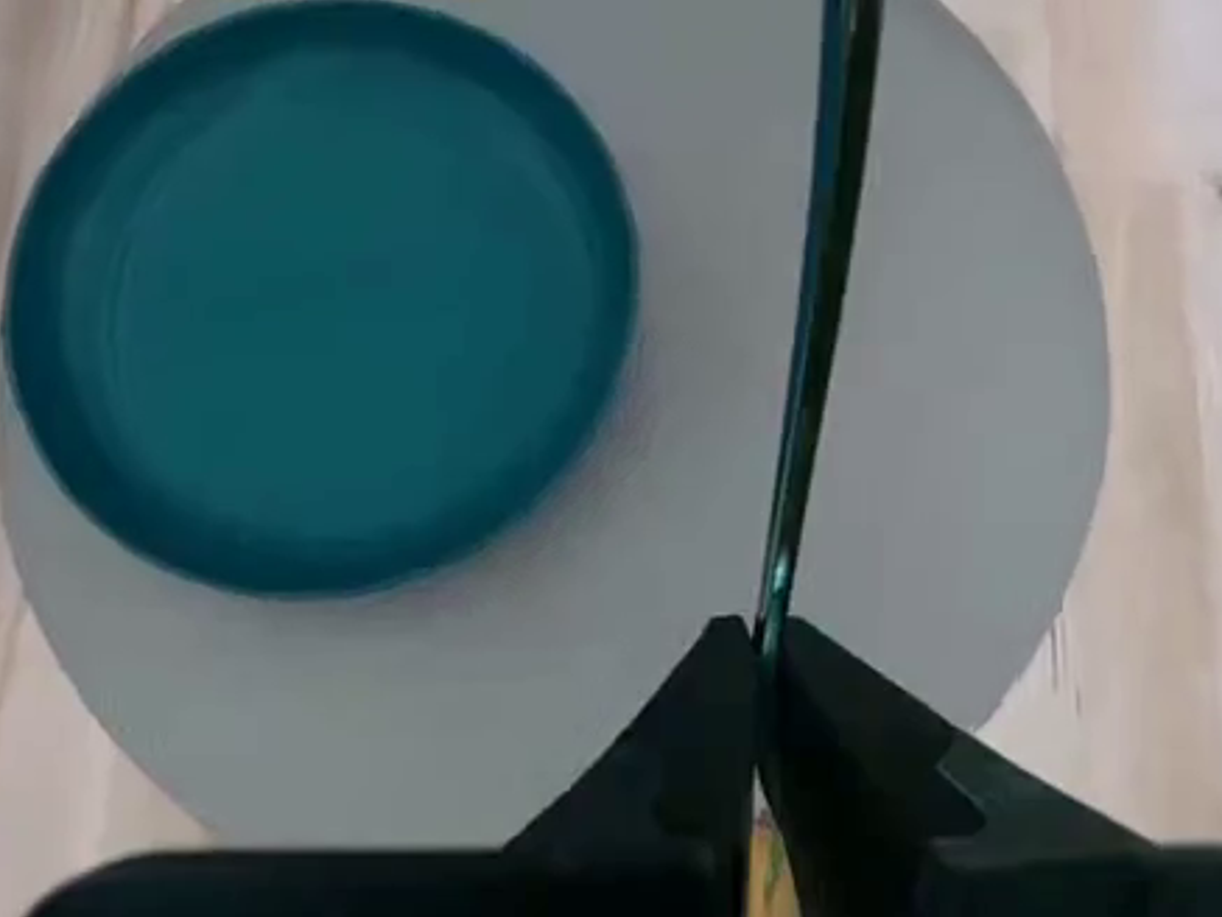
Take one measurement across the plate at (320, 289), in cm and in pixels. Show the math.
Actual span ~ 20.0 cm
Edge pixels: (9, 296), (633, 296)
Apparent span = 633 - 9 = 624 px
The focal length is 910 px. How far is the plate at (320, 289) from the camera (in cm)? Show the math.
Depth = focal length * actual span / apparent span = 910 * 20.0 / 624 = 29.2 cm
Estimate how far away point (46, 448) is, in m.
0.275
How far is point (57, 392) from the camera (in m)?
0.286
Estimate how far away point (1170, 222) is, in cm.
32.0
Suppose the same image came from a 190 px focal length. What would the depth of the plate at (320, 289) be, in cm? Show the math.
Depth = focal length * actual span / apparent span = 190 * 20.0 / 624 = 6.1 cm
